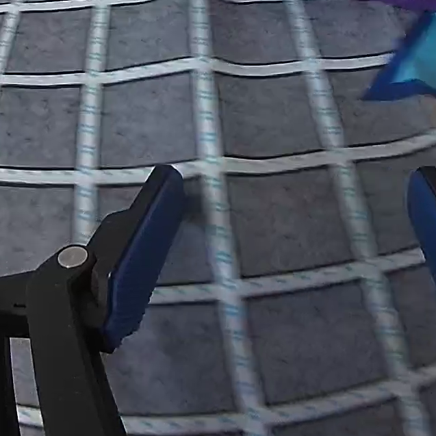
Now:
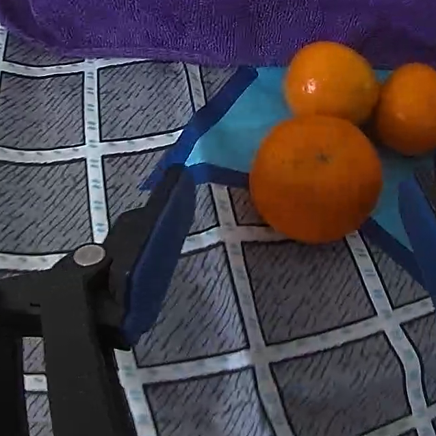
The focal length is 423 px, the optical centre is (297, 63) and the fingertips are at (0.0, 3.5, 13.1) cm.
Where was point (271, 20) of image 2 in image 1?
out of view
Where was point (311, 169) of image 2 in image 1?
out of view
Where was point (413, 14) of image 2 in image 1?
out of view
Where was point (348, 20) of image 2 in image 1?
out of view
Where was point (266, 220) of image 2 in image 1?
out of view
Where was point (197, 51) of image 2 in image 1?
out of view
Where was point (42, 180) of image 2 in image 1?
[265, 91]
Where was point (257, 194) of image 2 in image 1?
out of view
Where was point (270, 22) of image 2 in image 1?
out of view
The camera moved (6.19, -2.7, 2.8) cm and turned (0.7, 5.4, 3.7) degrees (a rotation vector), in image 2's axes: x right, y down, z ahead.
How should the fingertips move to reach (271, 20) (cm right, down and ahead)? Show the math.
Same point in image 1: out of view, so can't triangulate
Depth by eye: about 15.5 cm
Right of the camera = (x - centre x) * depth / focal length = (271 - 297) * 15.5 / 423 = -1.0 cm
Down from the camera = (y - centre y) * depth / focal length = (20 - 63) * 15.5 / 423 = -1.6 cm
Offset = (right, down, depth) - fingertips = (-1.0, -1.6, 15.5) - (0.0, 3.5, 13.1) = (-1.0, -5.1, 2.4) cm
If I closed now, would that point be between the fingertips? no
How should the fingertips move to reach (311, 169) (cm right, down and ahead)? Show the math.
Same point in image 1: out of view, so can't triangulate
Depth by eye: about 11.6 cm
Right of the camera = (x - centre x) * depth / focal length = (311 - 297) * 11.6 / 423 = 0.4 cm
Down from the camera = (y - centre y) * depth / focal length = (169 - 63) * 11.6 / 423 = 2.9 cm
Offset = (right, down, depth) - fingertips = (0.4, 2.9, 11.6) - (0.0, 3.5, 13.1) = (0.4, -0.6, -1.5) cm
If I closed now, would that point be between the fingertips? yes
